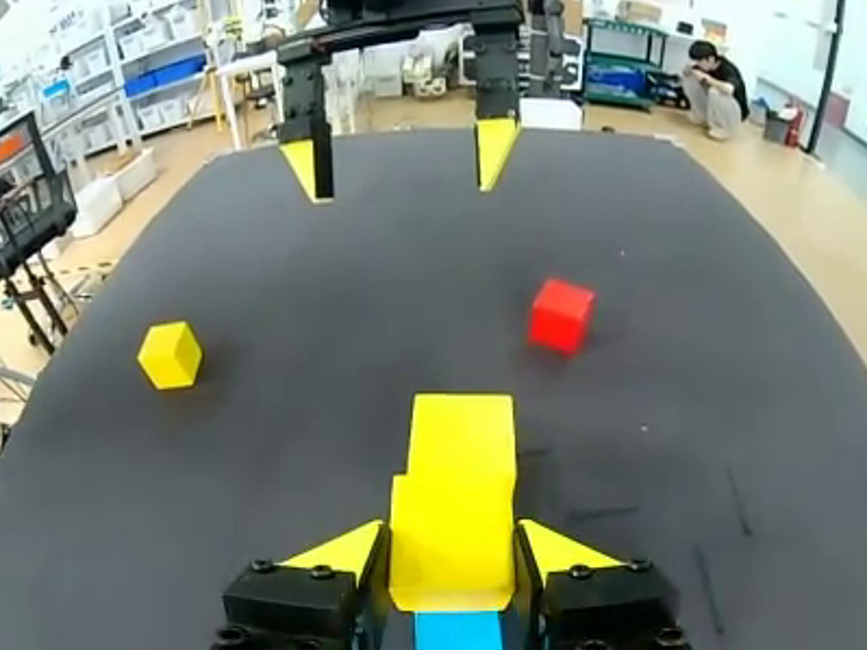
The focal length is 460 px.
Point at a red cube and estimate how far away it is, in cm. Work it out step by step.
Position in the image: (563, 305)
Edge pixels: (550, 346), (569, 286)
Size in the image = sqrt((569 - 550)**2 + (346 - 286)**2) = 63 px
Real size ~ 3.8 cm
Distance = focal length * real size / size in the image = 460 * 3.8 / 63 = 27.7 cm
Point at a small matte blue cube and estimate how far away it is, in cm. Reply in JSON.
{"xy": [450, 638], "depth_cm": 13.9}
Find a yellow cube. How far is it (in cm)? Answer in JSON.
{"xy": [172, 355], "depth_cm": 23.9}
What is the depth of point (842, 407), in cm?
24.1
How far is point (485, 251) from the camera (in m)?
0.354
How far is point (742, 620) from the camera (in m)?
0.159
